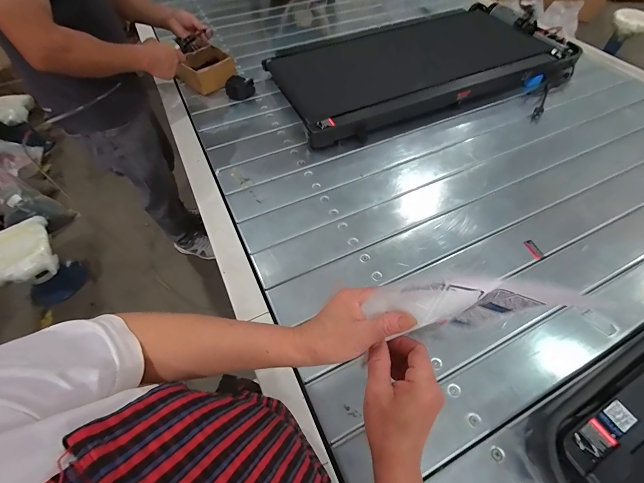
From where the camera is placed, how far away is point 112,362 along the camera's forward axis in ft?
0.83

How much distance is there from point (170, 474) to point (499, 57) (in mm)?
1478

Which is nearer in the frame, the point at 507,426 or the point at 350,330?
the point at 350,330

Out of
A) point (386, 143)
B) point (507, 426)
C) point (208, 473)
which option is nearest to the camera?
point (208, 473)

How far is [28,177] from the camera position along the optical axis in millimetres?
1775

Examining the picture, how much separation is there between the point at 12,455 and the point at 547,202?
0.99 m

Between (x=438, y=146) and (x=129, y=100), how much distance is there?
1.17 m

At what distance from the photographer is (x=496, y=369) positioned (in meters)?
0.55

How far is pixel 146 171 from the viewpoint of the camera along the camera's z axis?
1.10m

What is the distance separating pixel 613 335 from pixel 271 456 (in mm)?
690

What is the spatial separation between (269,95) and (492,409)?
3.715 feet

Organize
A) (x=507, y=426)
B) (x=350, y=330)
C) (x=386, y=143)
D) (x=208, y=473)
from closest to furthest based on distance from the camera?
(x=208, y=473) → (x=350, y=330) → (x=507, y=426) → (x=386, y=143)

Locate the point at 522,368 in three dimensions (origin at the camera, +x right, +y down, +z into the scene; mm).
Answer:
(361, 229, 554)

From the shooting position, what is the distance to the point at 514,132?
98.5 cm

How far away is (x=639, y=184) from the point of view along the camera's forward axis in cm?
83.7

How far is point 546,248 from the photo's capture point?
70.3 cm

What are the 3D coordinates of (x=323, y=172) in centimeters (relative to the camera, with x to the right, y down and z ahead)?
(0.3, -19.3, 86.3)

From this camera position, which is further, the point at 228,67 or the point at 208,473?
the point at 228,67

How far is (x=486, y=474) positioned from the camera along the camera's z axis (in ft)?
1.53

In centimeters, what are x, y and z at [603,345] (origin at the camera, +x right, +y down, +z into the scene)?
(53.1, 19.7, 58.1)

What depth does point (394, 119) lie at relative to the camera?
0.96 m

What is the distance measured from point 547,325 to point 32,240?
1807 mm

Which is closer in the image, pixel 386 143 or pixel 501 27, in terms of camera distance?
pixel 386 143
